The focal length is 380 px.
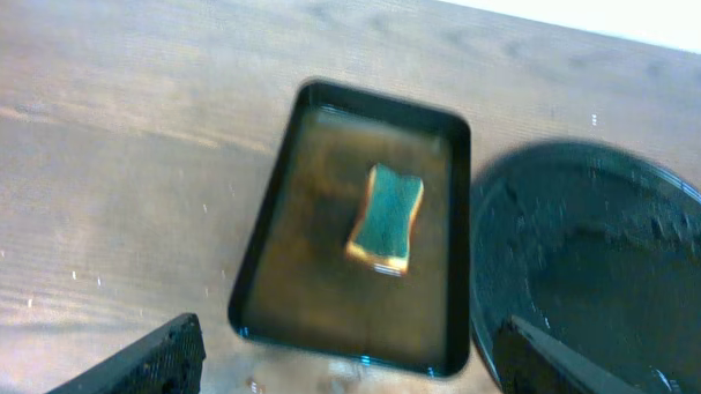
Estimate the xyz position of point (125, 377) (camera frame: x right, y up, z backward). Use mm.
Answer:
(-39, -31, -64)

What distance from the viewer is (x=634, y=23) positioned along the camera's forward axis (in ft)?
1.977

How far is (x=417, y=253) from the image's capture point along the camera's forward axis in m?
0.355

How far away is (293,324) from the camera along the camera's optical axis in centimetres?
30.5

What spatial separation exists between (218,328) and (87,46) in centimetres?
35.6

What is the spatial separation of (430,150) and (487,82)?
0.517 feet

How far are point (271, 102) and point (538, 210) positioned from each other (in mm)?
316

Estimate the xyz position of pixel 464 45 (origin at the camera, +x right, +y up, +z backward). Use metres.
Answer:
(0.160, 0.212, -0.528)

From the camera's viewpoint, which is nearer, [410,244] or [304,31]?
[410,244]

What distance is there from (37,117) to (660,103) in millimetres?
774

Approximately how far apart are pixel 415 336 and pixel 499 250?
0.413ft

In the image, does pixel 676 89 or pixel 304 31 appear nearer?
pixel 304 31

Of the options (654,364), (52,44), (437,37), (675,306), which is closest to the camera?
(654,364)

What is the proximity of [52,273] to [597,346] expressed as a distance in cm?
47.4

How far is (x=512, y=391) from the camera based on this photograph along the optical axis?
8.7 cm

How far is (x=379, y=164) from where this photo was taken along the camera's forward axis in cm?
39.8

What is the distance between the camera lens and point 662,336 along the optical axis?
0.353 metres

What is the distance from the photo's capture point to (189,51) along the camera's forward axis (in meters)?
0.441

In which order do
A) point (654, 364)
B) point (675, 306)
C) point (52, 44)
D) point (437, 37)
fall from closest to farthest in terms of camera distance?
point (654, 364) < point (675, 306) < point (52, 44) < point (437, 37)

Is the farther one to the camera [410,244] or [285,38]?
[285,38]

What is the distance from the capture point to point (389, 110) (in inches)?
16.19

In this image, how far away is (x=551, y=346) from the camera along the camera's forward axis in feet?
0.245

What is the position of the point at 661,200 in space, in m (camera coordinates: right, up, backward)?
(0.366, -0.004, -0.438)
